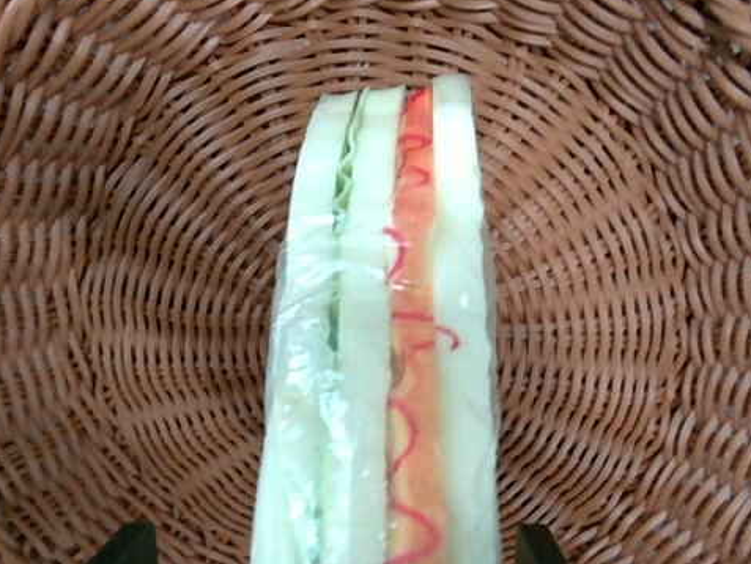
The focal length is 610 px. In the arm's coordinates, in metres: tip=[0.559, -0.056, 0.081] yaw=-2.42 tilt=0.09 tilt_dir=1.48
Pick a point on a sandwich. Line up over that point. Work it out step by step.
Sandwich: at (375, 378)
Spot straight below the gripper: (341, 533)
Offset right in the image ≈ 0.012 m
Offset up in the image ≈ 0.050 m
Image right, in the arm's axes = (cos(yaw), sin(yaw)) = (cos(-2.42), sin(-2.42)) = (-0.751, -0.661)
Image up, in the arm's axes = (-sin(yaw), cos(yaw)) = (0.661, -0.751)
Move = offset right × image right + offset up × image up = 0.012 × (-0.751, -0.661) + 0.050 × (0.661, -0.751) = (0.024, -0.045) m
Target = tip + move = (0.559, -0.056) + (0.024, -0.045) = (0.583, -0.101) m
Distance to move = √(0.024² + (-0.045)²) = 0.051 m
Lined up before the move (within 0.02 m)? 0.051 ≥ 0.02, so no
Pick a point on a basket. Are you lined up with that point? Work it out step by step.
Basket: at (666, 267)
Spot straight below the gripper: (341, 533)
Offset right in the image ≈ 0.106 m
Offset up in the image ≈ 0.063 m
Image right, in the arm's axes = (cos(yaw), sin(yaw)) = (cos(-2.42), sin(-2.42)) = (-0.751, -0.661)
Image up, in the arm's axes = (-sin(yaw), cos(yaw)) = (0.661, -0.751)
Move = offset right × image right + offset up × image up = 0.106 × (-0.751, -0.661) + 0.063 × (0.661, -0.751) = (-0.038, -0.117) m
Target = tip + move = (0.559, -0.056) + (-0.038, -0.117) = (0.521, -0.173) m
Distance to move = √((-0.038)² + (-0.117)²) = 0.123 m
Lined up (within 0.02 m)? 0.123 ≥ 0.02, so no
